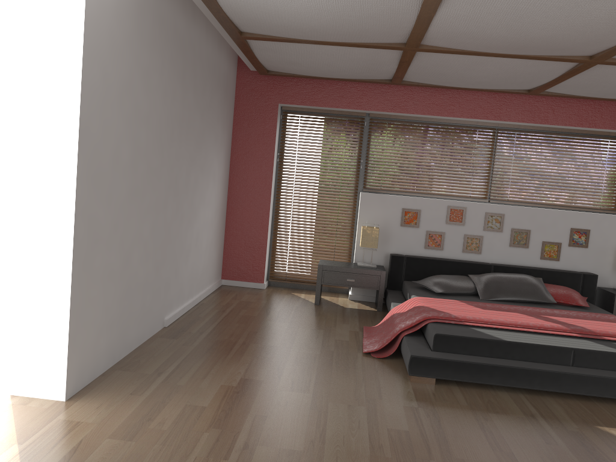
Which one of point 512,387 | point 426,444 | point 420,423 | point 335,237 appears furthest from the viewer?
point 335,237

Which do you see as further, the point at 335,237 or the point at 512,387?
the point at 335,237

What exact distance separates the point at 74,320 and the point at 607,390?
324 centimetres

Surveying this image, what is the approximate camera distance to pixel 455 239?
19.1ft

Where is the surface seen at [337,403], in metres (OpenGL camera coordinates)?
(0.17, -0.99, -3.07)

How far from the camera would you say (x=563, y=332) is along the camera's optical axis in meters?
3.88

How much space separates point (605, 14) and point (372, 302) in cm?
366

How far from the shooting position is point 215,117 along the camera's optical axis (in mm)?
5239

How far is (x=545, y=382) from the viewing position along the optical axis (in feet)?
11.2

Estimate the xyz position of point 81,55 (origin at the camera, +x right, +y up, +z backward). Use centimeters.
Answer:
(-112, 87, -263)

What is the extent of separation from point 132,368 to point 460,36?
311 cm

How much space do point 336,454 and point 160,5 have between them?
9.79 feet

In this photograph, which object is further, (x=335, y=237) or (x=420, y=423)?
(x=335, y=237)

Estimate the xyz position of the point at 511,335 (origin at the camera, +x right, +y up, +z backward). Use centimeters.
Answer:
(143, -73, -375)

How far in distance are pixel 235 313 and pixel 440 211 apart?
249 centimetres

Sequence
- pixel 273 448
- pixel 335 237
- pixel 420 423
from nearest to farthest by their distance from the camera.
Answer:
pixel 273 448 → pixel 420 423 → pixel 335 237

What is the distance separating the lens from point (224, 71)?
5.42 metres

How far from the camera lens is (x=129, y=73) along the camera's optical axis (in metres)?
3.19

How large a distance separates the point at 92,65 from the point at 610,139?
542 cm

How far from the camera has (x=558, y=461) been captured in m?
2.61

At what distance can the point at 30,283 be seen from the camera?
2.75m

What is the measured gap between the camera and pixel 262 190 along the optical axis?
604cm

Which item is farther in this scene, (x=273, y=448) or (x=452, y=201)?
(x=452, y=201)
